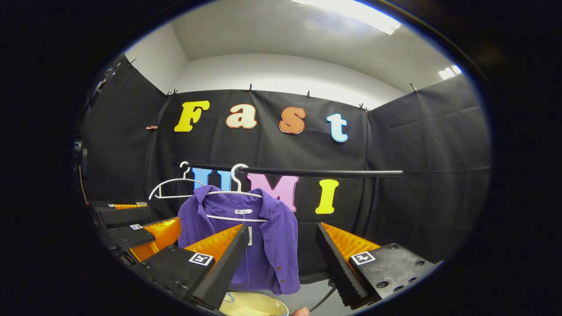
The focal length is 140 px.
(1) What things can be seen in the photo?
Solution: There are large letters on black cloth, a dark horizontal rod, white hangers, a garment, ceiling lights and gripper jaws with printed markers.
(2) Estimate the camera's range to the spot at pixel (282, 186).
Solution: 951 millimeters.
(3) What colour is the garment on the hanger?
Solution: The garment is purple.
(4) What's the camera depth reading for the shirt seen at (276, 250)?
Solution: 383 millimeters.
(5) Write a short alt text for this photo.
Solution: A fisheye view from a gripper shows a garment on a hanger in front of a black backdrop with colourful letters.
